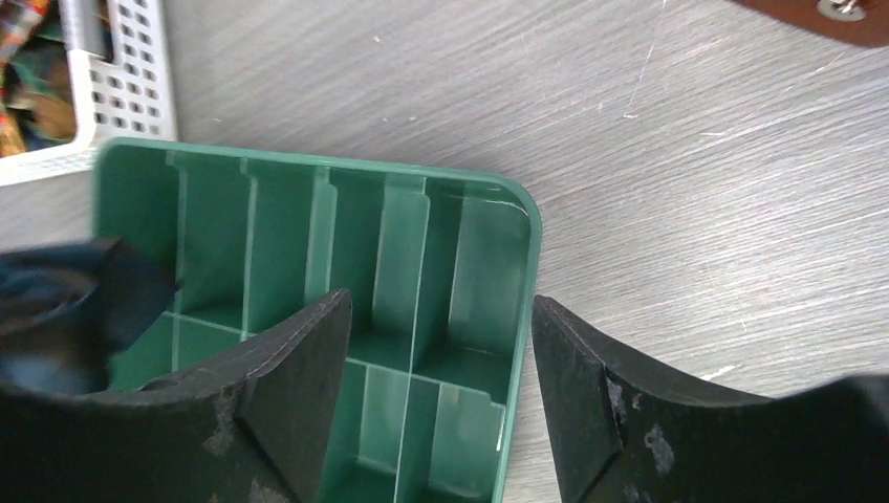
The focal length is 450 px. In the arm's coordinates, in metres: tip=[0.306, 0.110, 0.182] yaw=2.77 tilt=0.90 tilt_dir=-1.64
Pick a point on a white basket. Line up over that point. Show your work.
White basket: pixel (122, 89)
Where the gripper would land: (528, 270)
Error right in the image ≈ -0.293 m
Error up in the image ≈ 0.132 m
Image right, in the arm's axes = (cos(yaw), sin(yaw)) = (cos(2.77), sin(2.77)) = (-0.932, 0.363)
Image up, in the arm's axes = (-sin(yaw), cos(yaw)) = (-0.363, -0.932)
Move = error right × image right + error up × image up = -0.293 × (-0.932, 0.363) + 0.132 × (-0.363, -0.932) = (0.225, -0.229) m
Goal = tip + move = (0.306, 0.110) + (0.225, -0.229) = (0.531, -0.119) m
Length of the move = √(0.225² + (-0.229)²) = 0.321 m
Lined up already (within 0.02 m)? 0.321 ≥ 0.02, so no
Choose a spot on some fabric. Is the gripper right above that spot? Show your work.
Fabric: pixel (87, 292)
Where the gripper would land: (528, 270)
Error right in the image ≈ -0.178 m
Error up in the image ≈ -0.005 m
Image right, in the arm's axes = (cos(yaw), sin(yaw)) = (cos(2.77), sin(2.77)) = (-0.932, 0.363)
Image up, in the arm's axes = (-sin(yaw), cos(yaw)) = (-0.363, -0.932)
Move = error right × image right + error up × image up = -0.178 × (-0.932, 0.363) + (-0.005) × (-0.363, -0.932) = (0.168, -0.060) m
Goal = tip + move = (0.306, 0.110) + (0.168, -0.060) = (0.474, 0.050) m
Length of the move = √(0.168² + (-0.060)²) = 0.178 m
Lined up (within 0.02 m)? 0.178 ≥ 0.02, so no
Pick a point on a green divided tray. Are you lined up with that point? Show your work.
Green divided tray: pixel (276, 227)
Where the gripper would land: (528, 270)
Error right in the image ≈ -0.173 m
Error up in the image ≈ 0.028 m
Image right, in the arm's axes = (cos(yaw), sin(yaw)) = (cos(2.77), sin(2.77)) = (-0.932, 0.363)
Image up, in the arm's axes = (-sin(yaw), cos(yaw)) = (-0.363, -0.932)
Move = error right × image right + error up × image up = -0.173 × (-0.932, 0.363) + 0.028 × (-0.363, -0.932) = (0.151, -0.089) m
Goal = tip + move = (0.306, 0.110) + (0.151, -0.089) = (0.457, 0.021) m
Length of the move = √(0.151² + (-0.089)²) = 0.175 m
Lined up (within 0.02 m)? 0.175 ≥ 0.02, so no
